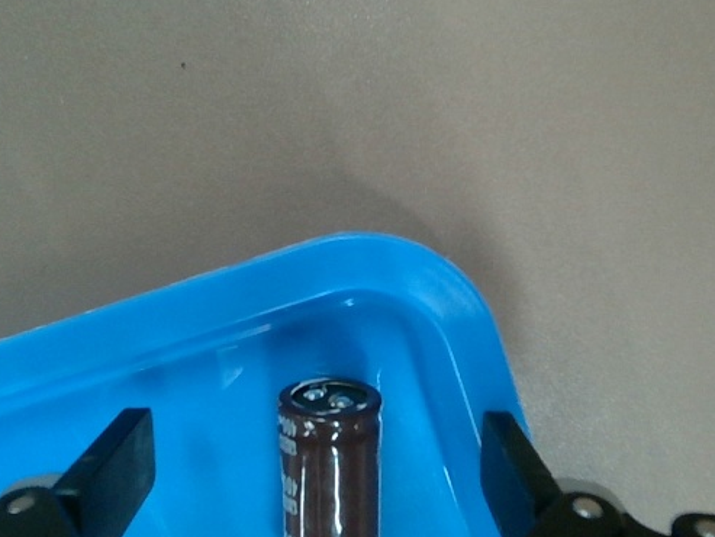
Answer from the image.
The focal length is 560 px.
how far is the dark brown capacitor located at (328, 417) off the gripper line vertically in the hand cam
Reply in plain English.

It's 14mm up.

How far across, left or right, is the dark brown capacitor from the jaws? Reply in plain English.

4mm to the right, approximately.

How much further along its pointing direction must the tool tip go to reach the level of the blue tray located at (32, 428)? Reply in plain English.

About 13mm, forward only.

Is the gripper more to the left than the blue tray is? Return a boolean.

false

